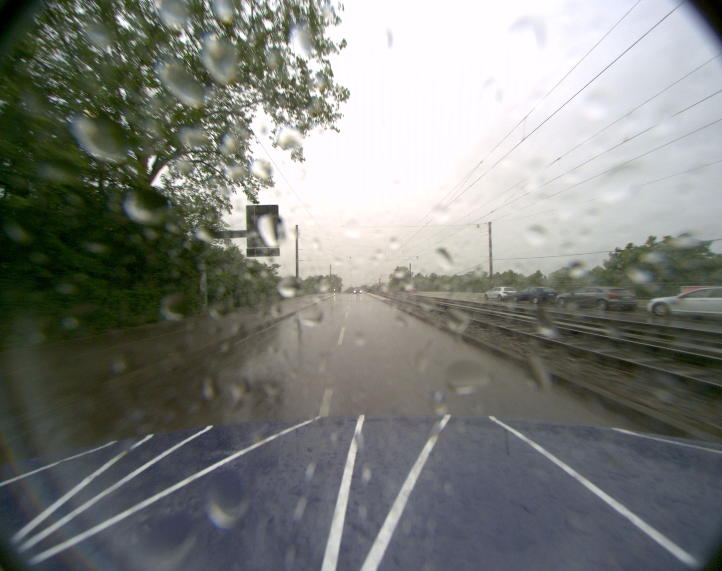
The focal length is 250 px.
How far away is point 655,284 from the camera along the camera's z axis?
21351 mm

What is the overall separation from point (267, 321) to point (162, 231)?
6.18 m

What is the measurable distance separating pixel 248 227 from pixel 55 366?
10.9 metres

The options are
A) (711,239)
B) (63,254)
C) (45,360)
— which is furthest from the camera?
(711,239)

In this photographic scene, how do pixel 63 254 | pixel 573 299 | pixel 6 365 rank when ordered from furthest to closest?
pixel 573 299 → pixel 63 254 → pixel 6 365

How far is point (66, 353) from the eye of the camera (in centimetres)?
626

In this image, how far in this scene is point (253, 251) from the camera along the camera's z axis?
1491 cm

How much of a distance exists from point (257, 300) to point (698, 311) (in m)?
25.8

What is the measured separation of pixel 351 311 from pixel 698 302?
54.3 feet

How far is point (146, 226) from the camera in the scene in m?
10.1

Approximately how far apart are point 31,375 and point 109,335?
160 inches

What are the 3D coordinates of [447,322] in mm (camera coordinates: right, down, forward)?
(3432, 1380, 10272)

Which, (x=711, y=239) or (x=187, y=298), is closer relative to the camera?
(x=187, y=298)

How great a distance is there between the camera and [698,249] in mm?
22089

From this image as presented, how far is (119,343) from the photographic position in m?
7.30

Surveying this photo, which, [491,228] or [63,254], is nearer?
[63,254]

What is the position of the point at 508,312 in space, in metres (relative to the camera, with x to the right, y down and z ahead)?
(7.92, 1.30, 13.74)

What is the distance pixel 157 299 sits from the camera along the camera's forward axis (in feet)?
33.5

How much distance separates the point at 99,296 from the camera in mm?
7773

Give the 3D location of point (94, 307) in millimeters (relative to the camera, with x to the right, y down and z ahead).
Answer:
(-8332, 585, 7880)

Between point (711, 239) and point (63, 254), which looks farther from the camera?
point (711, 239)

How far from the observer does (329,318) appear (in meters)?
13.5

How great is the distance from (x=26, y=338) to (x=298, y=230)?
35.2 m
